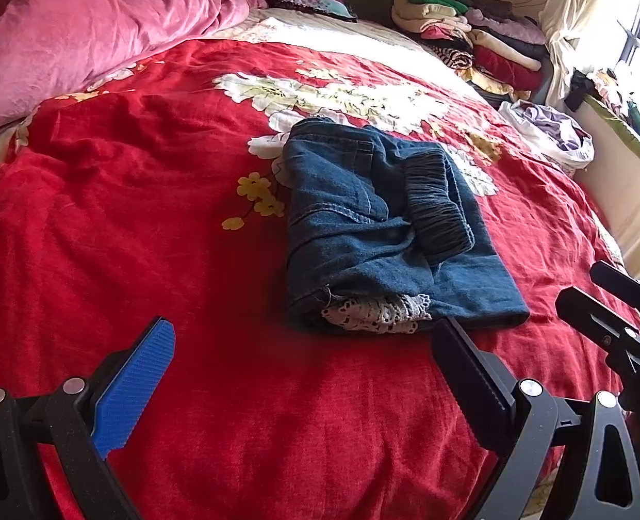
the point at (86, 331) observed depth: 14 cm
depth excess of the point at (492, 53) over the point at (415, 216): 108 cm
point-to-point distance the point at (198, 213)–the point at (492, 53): 184 cm
